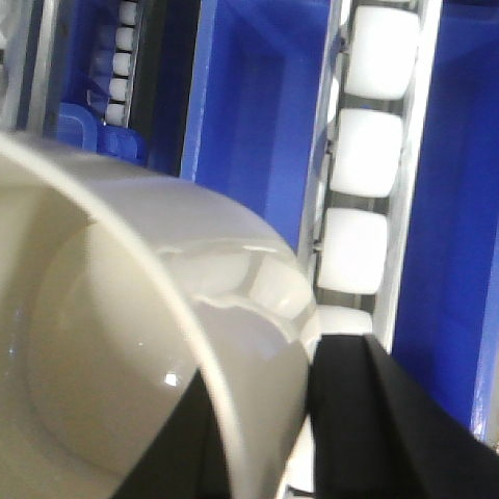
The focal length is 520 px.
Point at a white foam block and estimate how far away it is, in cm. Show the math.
Position in the image: (385, 44)
Opposite edges: (351, 48), (415, 57)
Size in the image = √((415 - 351)² + (57 - 48)²) = 65 px
Actual size ≈ 2.4 cm
Depth = focal length · actual size / size in the image = 520 · 2.4 / 65 = 19.2 cm
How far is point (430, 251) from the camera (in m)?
0.61
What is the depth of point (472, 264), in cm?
60.1
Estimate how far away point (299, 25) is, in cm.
63.1
